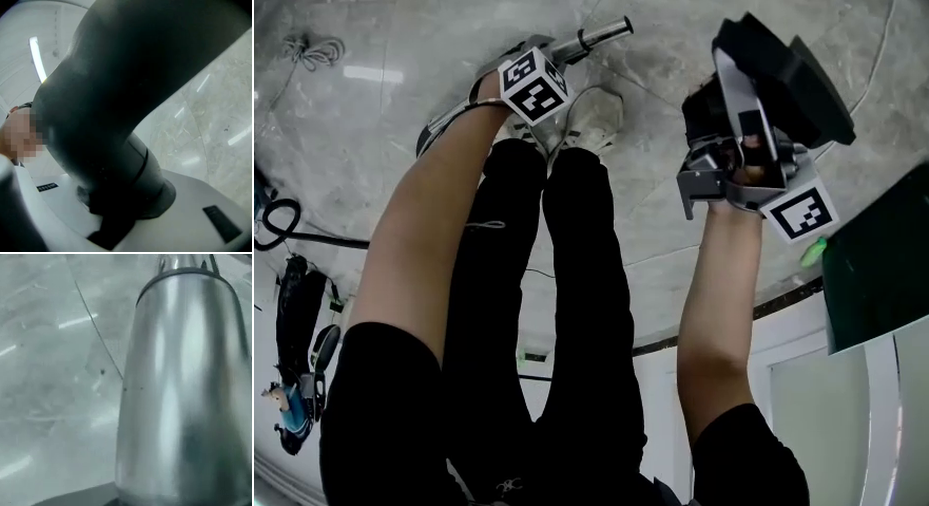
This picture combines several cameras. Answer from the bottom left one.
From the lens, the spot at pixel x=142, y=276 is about 375 millimetres away.
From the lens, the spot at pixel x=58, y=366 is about 212 millimetres away.
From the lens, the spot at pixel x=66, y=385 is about 194 millimetres away.
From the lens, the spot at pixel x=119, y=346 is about 227 millimetres away.
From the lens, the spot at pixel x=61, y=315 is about 279 millimetres away.
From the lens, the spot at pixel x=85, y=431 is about 160 millimetres away.
